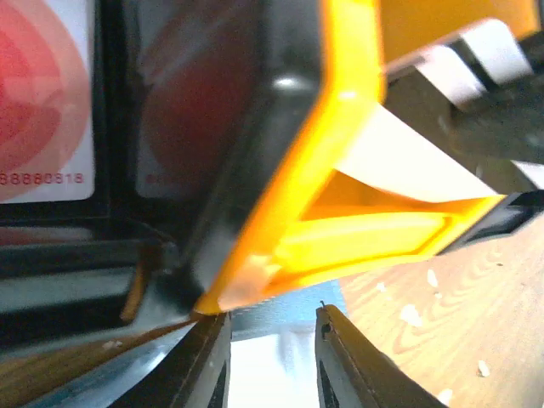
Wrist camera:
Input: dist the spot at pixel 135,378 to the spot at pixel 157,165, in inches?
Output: 2.7 inches
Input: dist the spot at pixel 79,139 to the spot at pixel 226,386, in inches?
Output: 3.0 inches
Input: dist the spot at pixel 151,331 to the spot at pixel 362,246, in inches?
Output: 2.9 inches
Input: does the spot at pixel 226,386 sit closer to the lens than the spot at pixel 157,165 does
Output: No
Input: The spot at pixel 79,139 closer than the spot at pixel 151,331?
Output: Yes
